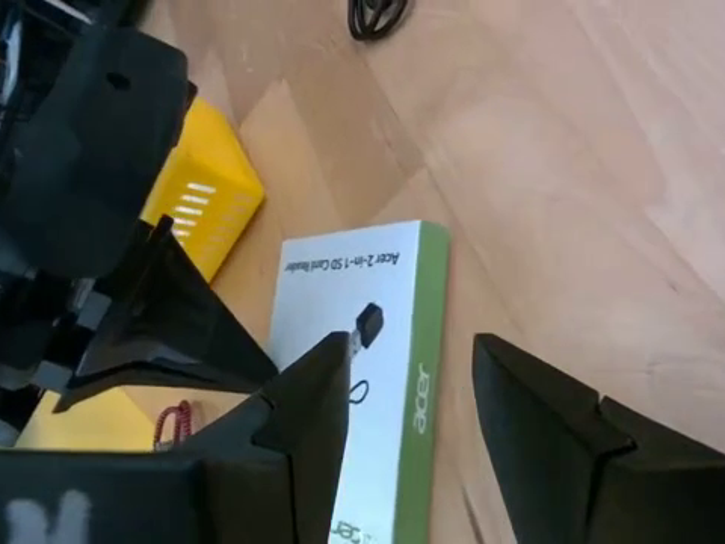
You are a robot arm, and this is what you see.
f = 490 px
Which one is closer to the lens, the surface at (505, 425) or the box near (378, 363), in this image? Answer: the surface at (505, 425)
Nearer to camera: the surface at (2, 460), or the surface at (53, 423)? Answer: the surface at (2, 460)
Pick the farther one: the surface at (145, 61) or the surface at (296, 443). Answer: the surface at (145, 61)
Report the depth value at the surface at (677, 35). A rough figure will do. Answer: 14 cm
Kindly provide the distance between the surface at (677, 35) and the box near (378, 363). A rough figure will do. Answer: 13 cm
